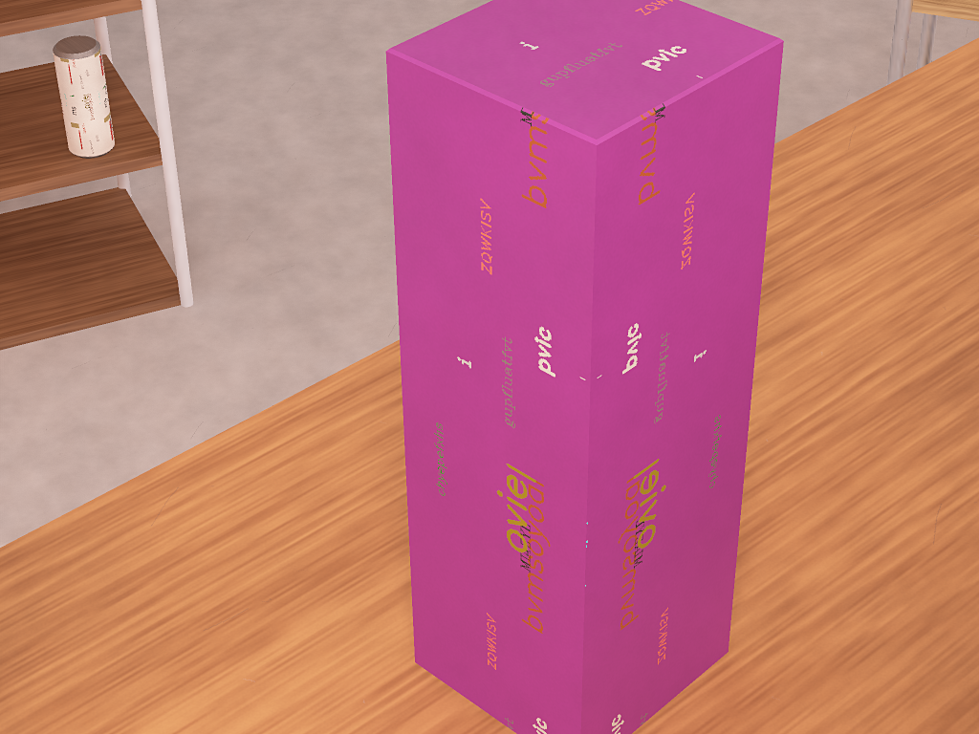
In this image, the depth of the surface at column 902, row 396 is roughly 67 centimeters.
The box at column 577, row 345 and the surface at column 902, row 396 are 26 centimeters apart.
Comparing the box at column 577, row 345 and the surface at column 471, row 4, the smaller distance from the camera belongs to the box at column 577, row 345.
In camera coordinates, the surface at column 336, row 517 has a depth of 62 centimeters.
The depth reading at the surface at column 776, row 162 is 81 centimeters.
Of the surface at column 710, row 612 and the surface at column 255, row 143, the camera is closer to the surface at column 710, row 612.
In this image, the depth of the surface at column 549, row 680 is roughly 52 centimeters.
